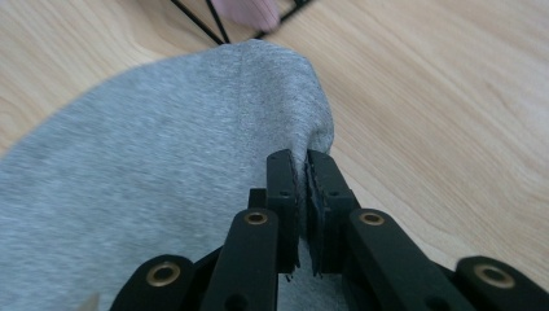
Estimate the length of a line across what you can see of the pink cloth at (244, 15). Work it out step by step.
Actual size ≈ 3.9 cm
Endpoints: (223, 15), (279, 15)
Size in the image = 279 - 223 = 56 px
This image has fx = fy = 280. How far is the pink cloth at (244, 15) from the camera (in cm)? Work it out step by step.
Depth = focal length × actual size / size in the image = 280 × 3.9 / 56 = 19.5 cm
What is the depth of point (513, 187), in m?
0.155
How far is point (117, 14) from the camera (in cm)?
20.0
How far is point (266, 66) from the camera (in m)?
0.158
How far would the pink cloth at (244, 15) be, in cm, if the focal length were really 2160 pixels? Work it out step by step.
Depth = focal length × actual size / size in the image = 2160 × 3.9 / 56 = 150.4 cm
